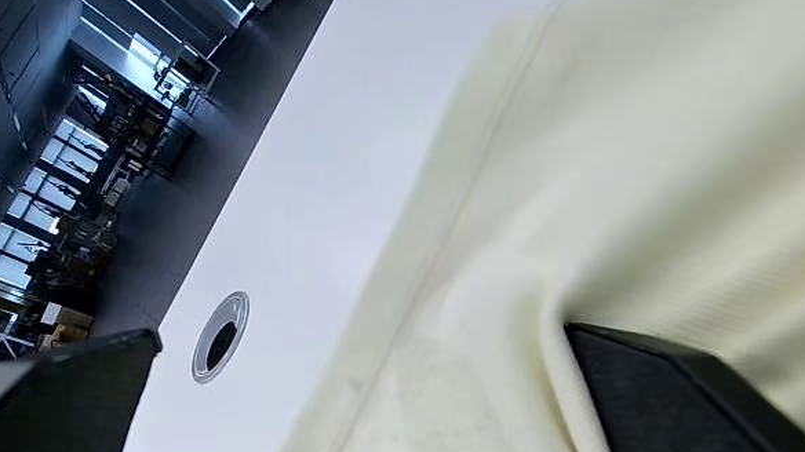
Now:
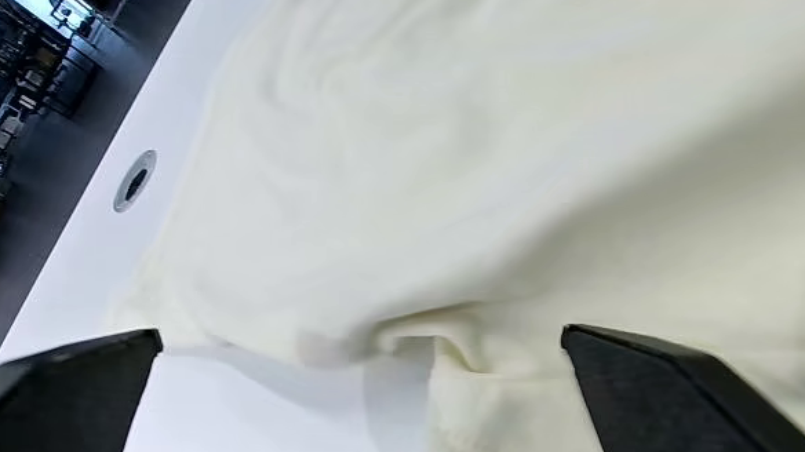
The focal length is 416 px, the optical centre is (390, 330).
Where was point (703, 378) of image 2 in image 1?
on the gripper
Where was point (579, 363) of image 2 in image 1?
on the gripper
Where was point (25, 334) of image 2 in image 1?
out of view
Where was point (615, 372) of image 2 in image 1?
on the gripper
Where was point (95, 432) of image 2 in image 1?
on the gripper
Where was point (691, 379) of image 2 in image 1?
on the gripper
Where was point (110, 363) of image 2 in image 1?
on the gripper
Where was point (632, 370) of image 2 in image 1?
on the gripper
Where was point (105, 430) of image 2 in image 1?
on the gripper
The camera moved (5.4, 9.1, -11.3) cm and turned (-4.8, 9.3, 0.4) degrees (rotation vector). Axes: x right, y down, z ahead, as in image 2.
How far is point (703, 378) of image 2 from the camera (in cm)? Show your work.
Match in image 1: it moves with the camera, so can't triangulate
Depth by eye ≈ 6.1 cm
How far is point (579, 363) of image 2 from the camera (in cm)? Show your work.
Match in image 1: it moves with the camera, so can't triangulate
Depth by eye ≈ 9.1 cm
